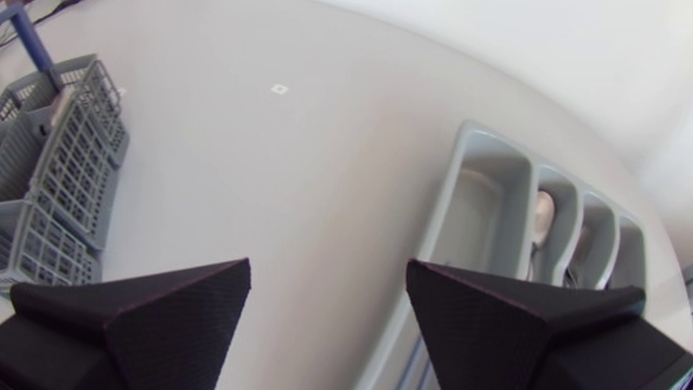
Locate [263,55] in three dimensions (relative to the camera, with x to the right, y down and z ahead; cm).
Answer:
(-11.7, -20.0, 41.0)

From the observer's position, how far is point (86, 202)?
20.0 cm

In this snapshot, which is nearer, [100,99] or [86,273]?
[86,273]

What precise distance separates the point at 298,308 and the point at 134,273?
0.491ft

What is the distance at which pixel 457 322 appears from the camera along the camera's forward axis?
7.5 cm

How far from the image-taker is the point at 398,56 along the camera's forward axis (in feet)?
1.469

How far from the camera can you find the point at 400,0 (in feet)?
1.558

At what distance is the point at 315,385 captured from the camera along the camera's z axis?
0.678 feet

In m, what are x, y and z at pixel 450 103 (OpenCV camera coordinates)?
(0.141, -0.122, 0.400)

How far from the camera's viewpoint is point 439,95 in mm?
406

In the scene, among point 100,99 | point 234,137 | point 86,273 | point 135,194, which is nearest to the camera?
point 86,273

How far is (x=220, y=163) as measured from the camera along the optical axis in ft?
0.991

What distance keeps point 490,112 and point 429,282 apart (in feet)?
1.281

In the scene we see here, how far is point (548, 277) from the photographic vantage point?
0.835 ft

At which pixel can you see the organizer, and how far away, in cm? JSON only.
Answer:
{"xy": [465, 208], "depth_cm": 30.7}

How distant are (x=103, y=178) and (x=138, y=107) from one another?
0.465ft

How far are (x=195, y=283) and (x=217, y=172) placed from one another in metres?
0.248

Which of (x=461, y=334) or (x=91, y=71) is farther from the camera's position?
(x=91, y=71)
